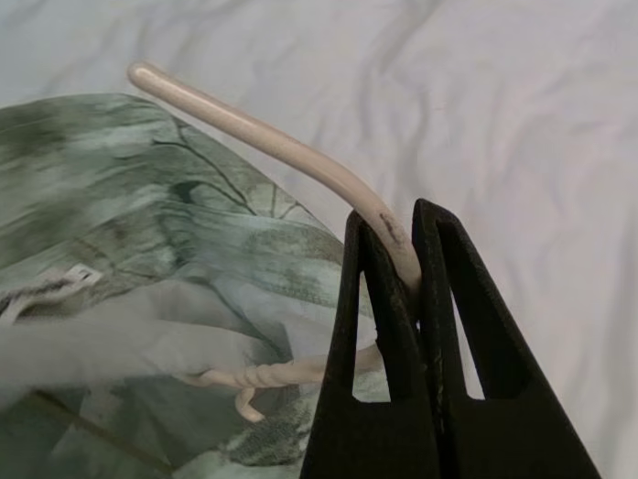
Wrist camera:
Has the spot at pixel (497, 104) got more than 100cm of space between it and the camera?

nope

